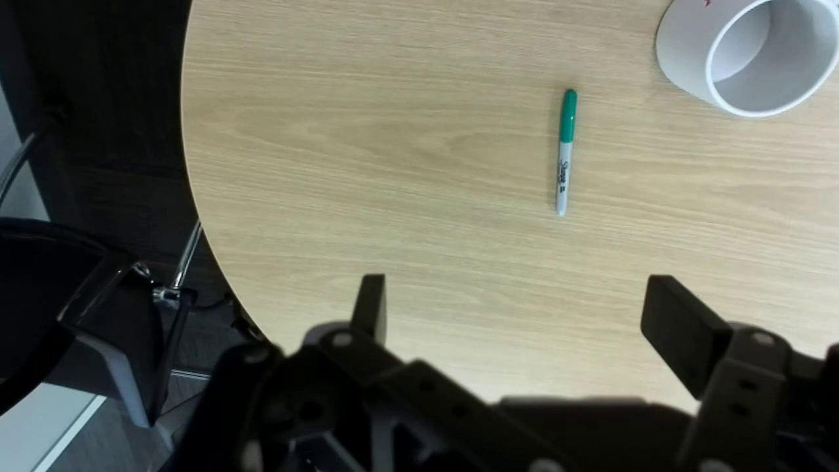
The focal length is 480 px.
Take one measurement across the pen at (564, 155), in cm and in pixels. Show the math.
Actual span ≈ 13.6 cm
Edge pixels: (560, 216), (570, 89)
Span in the image = √((570 - 560)² + (216 - 89)²) = 127 px
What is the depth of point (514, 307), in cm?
60.5
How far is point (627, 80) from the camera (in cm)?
45.5
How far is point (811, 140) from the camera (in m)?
0.47
